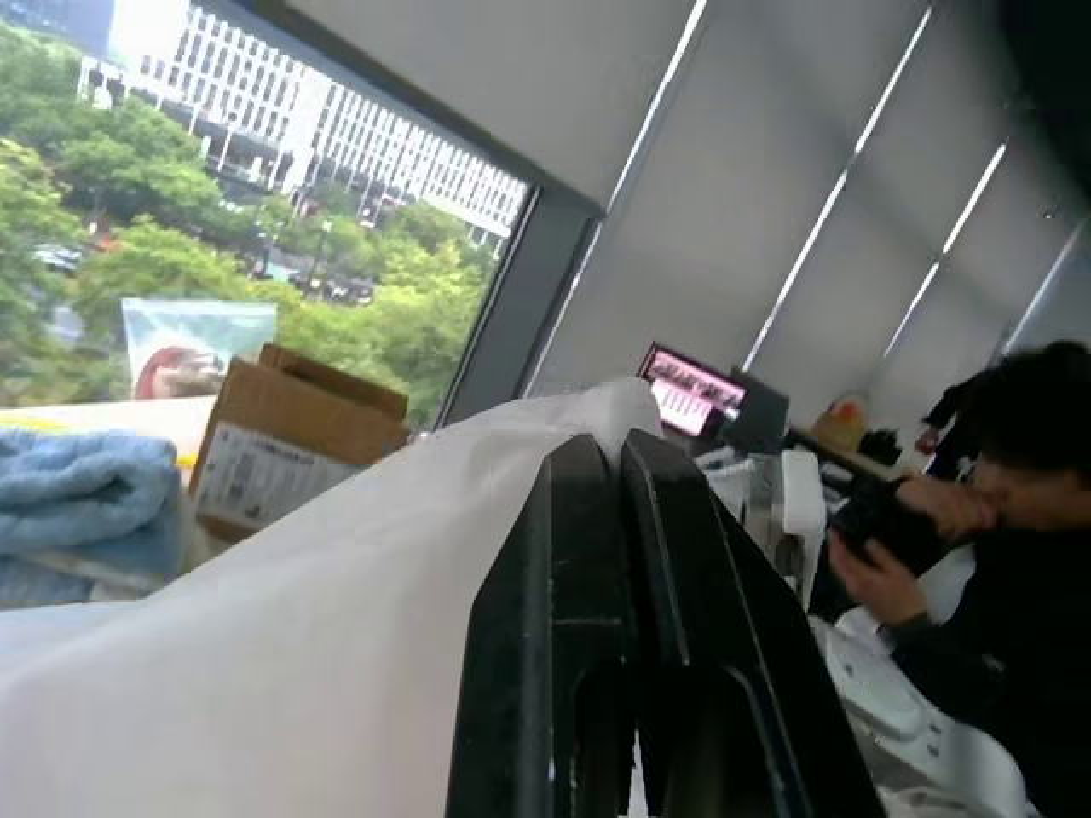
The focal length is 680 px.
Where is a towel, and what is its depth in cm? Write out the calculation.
Pixel: (89, 501)
Opposite edges: (91, 433), (91, 590)
Span in pixels = 590 − 433 = 157 px
Actual span ≈ 9.0 cm
Depth = focal length × actual span ÷ span in pixels = 680 × 9.0 ÷ 157 = 39.0 cm
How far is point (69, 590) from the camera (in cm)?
35.5
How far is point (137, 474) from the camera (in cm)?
38.2
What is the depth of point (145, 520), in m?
0.381
